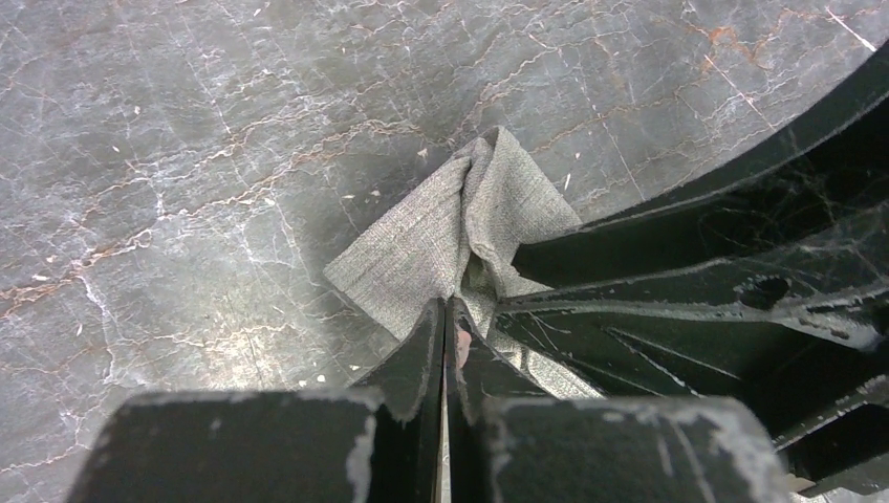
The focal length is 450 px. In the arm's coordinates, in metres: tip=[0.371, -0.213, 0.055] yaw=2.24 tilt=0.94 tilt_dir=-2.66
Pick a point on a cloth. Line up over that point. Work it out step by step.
Cloth: pixel (433, 252)
Spot straight below the gripper: (421, 301)
Gap right in the picture ≈ -0.003 m
Gap up in the picture ≈ 0.019 m
Picture right, in the arm's axes = (cos(yaw), sin(yaw)) = (cos(2.24), sin(2.24)) = (-0.620, 0.784)
Picture up, in the arm's axes = (-sin(yaw), cos(yaw)) = (-0.784, -0.620)
Move = gap right × picture right + gap up × picture up = -0.003 × (-0.620, 0.784) + 0.019 × (-0.784, -0.620) = (-0.013, -0.014) m
Target = tip + move = (0.371, -0.213) + (-0.013, -0.014) = (0.358, -0.227) m
Distance to move = √((-0.013)² + (-0.014)²) = 0.019 m
Lined up before the move (within 0.02 m)? 0.019 < 0.02, so yes
